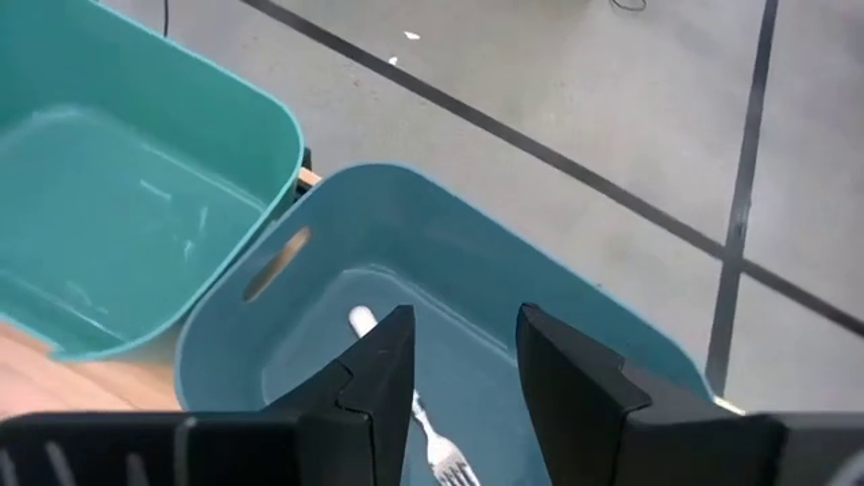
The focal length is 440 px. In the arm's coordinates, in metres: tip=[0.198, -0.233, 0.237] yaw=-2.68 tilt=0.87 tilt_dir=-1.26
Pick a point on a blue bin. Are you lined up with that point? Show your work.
Blue bin: at (382, 243)
Where the gripper would land if it went straight down: (385, 428)
Gap right in the image ≈ -0.012 m
Gap up in the image ≈ 0.128 m
Image right, in the arm's axes = (cos(yaw), sin(yaw)) = (cos(-2.68), sin(-2.68)) = (-0.895, -0.445)
Image up, in the arm's axes = (-sin(yaw), cos(yaw)) = (0.445, -0.895)
Move = gap right × image right + gap up × image up = -0.012 × (-0.895, -0.445) + 0.128 × (0.445, -0.895) = (0.068, -0.109) m
New position = tip + move = (0.198, -0.233) + (0.068, -0.109) = (0.266, -0.342) m
Length of the move = √(0.068² + (-0.109)²) = 0.128 m
Lined up (within 0.02 m)? 0.128 ≥ 0.02, so no
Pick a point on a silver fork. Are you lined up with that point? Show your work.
Silver fork: at (446, 458)
Where the gripper would land if it went straight down: (385, 428)
Gap right in the image ≈ 0.044 m
Gap up in the image ≈ -0.020 m
Image right, in the arm's axes = (cos(yaw), sin(yaw)) = (cos(-2.68), sin(-2.68)) = (-0.895, -0.445)
Image up, in the arm's axes = (-sin(yaw), cos(yaw)) = (0.445, -0.895)
Move = gap right × image right + gap up × image up = 0.044 × (-0.895, -0.445) + (-0.020) × (0.445, -0.895) = (-0.048, -0.002) m
New position = tip + move = (0.198, -0.233) + (-0.048, -0.002) = (0.150, -0.235) m
Length of the move = √((-0.048)² + (-0.002)²) = 0.048 m
Lined up (within 0.02 m)? 0.048 ≥ 0.02, so no
